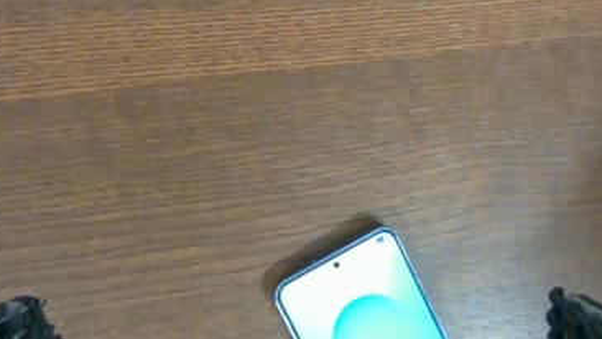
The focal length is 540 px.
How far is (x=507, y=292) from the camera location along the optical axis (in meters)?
0.30

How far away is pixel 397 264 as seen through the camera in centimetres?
27.8

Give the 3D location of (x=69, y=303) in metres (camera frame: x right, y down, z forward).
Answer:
(-0.109, 0.063, 0.256)

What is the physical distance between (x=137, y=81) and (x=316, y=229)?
11.6 cm

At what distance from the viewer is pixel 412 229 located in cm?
28.9

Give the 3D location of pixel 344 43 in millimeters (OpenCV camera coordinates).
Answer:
(23, -66, 274)

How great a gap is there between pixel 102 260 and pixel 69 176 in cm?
4.3

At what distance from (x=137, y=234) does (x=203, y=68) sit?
0.284 feet

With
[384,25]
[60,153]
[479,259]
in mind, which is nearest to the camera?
[60,153]

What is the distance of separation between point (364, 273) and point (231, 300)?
2.69 inches

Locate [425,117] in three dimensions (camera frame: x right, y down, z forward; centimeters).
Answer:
(6.7, -2.8, 28.6)

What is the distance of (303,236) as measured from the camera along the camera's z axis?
0.28 meters

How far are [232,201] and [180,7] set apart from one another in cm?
9.9

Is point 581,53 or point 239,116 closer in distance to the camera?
point 239,116

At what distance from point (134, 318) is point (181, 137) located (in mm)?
90

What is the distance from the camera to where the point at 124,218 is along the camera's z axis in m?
0.26

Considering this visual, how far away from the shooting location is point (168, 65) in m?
0.26

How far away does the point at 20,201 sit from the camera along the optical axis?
0.25m

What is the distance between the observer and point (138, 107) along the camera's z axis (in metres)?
0.26

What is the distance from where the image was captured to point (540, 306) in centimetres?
30.8

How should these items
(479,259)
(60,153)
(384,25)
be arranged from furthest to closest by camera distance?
(479,259) → (384,25) → (60,153)

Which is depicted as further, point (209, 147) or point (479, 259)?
point (479, 259)

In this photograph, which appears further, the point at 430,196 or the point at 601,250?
the point at 601,250
